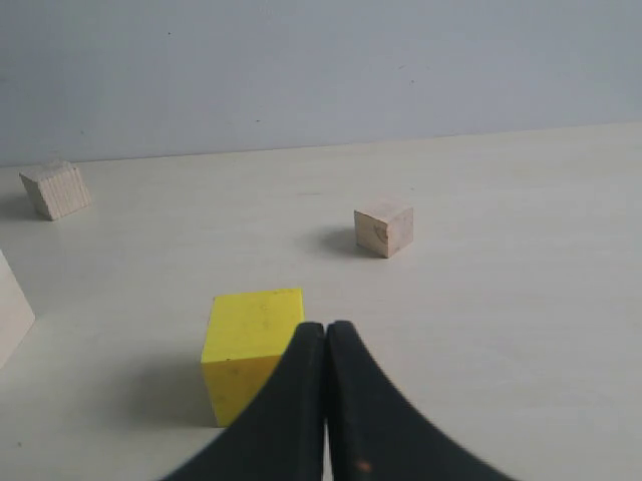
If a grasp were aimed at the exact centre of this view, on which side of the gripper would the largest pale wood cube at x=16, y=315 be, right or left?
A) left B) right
A)
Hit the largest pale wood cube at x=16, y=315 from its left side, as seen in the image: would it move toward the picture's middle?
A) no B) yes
B)
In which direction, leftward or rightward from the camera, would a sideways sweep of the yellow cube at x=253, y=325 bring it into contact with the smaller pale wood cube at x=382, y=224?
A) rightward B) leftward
A)
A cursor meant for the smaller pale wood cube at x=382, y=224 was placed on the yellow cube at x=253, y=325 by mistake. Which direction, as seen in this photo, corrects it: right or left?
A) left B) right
B)
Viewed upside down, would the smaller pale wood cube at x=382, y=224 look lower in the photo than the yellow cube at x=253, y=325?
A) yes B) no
A)
